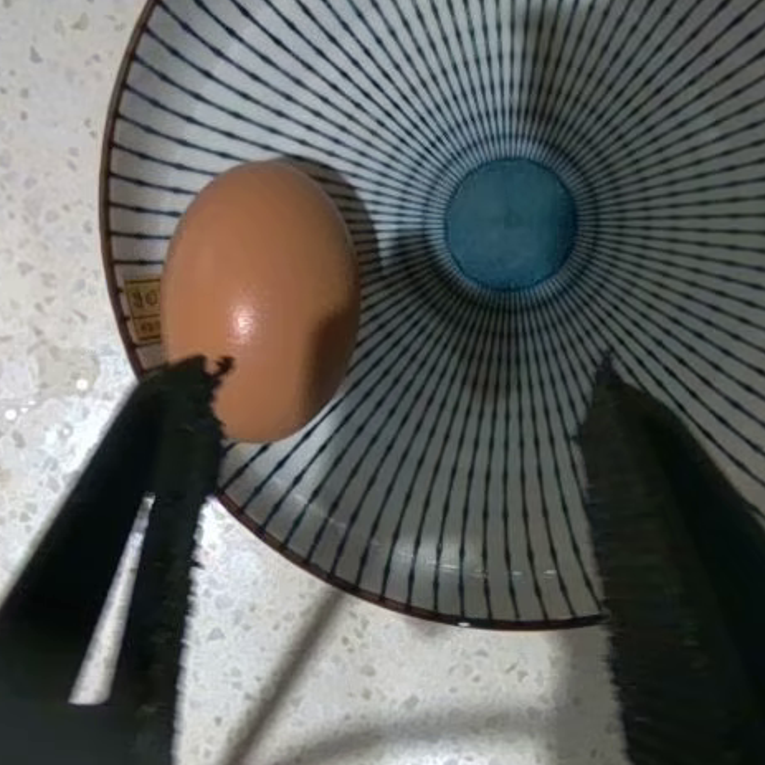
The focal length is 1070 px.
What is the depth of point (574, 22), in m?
0.238
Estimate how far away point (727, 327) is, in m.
0.242
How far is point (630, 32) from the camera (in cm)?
23.7
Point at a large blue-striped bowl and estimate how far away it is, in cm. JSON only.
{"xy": [597, 68], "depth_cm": 23.9}
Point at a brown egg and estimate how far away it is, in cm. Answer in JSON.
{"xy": [260, 280], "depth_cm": 21.9}
